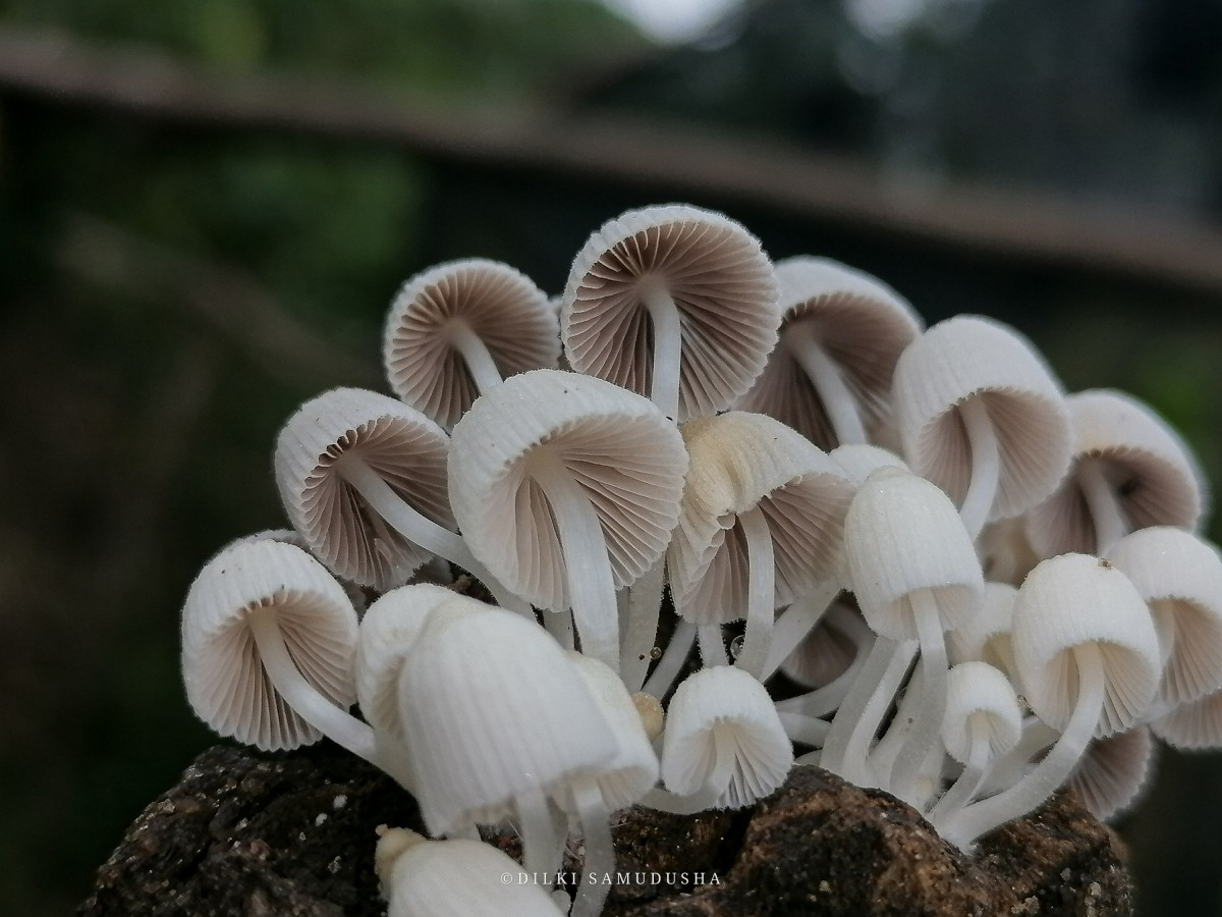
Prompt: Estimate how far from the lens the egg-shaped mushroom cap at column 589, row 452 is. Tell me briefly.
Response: Estimated at 0.082 m.

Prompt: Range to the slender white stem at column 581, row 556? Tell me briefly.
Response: Roughly 0.081 m from the viewpoint.

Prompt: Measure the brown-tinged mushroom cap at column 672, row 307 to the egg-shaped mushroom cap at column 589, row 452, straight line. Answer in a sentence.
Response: That's roughly 0.012 m.

